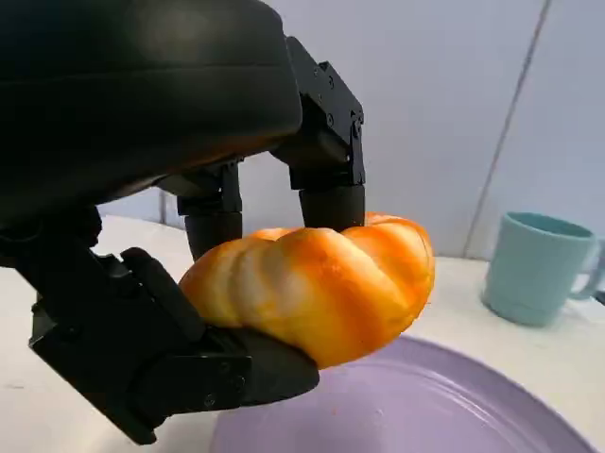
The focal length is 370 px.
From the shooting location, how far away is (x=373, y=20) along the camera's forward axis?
0.391m

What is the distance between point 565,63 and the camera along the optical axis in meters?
0.402

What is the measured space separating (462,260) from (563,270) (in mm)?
173

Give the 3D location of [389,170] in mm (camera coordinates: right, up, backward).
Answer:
(102, 72, -461)

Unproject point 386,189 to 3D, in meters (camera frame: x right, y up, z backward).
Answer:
(0.099, 0.049, -0.471)

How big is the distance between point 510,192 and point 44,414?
505 mm

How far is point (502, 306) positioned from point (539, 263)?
2.32 inches

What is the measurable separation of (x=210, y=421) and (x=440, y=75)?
401 mm

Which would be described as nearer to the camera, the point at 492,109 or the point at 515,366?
the point at 515,366

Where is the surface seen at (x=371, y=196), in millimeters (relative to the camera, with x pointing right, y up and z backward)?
(81, 40, -476)

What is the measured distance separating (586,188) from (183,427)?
0.520m

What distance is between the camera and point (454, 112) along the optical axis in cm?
42.9

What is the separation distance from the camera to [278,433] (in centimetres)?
20.4

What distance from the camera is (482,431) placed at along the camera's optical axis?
8.80 inches

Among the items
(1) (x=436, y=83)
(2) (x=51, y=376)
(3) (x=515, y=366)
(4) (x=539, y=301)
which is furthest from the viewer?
(1) (x=436, y=83)

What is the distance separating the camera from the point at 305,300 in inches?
4.26

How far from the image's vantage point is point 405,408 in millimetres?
233

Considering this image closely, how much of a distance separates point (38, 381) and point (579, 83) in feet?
1.842

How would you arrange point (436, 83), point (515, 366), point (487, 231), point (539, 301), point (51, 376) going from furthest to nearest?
point (487, 231)
point (436, 83)
point (539, 301)
point (515, 366)
point (51, 376)

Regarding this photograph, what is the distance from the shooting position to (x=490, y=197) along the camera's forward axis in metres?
0.474

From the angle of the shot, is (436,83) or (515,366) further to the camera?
(436,83)

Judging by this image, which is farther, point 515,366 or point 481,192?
point 481,192

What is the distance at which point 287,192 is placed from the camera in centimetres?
47.5
